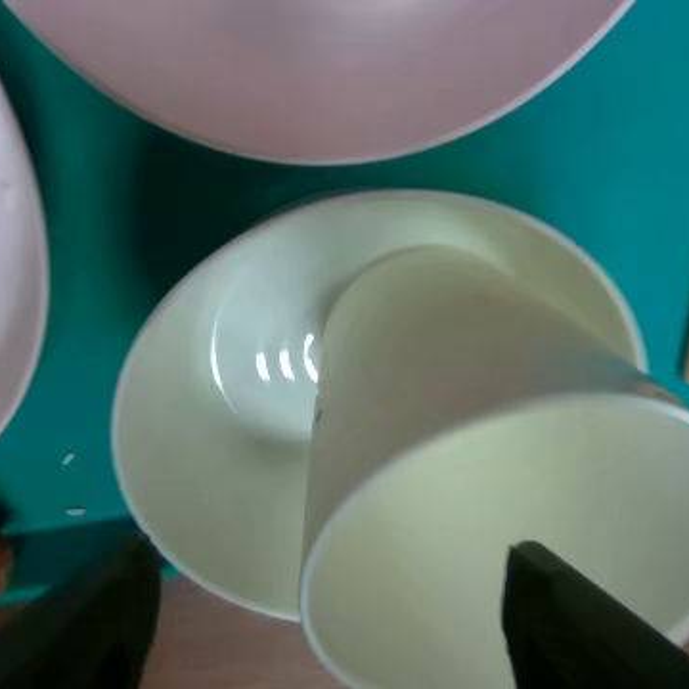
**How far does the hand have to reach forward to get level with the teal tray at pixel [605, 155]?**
94 millimetres

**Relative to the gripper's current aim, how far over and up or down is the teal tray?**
71 millimetres right, 46 millimetres up

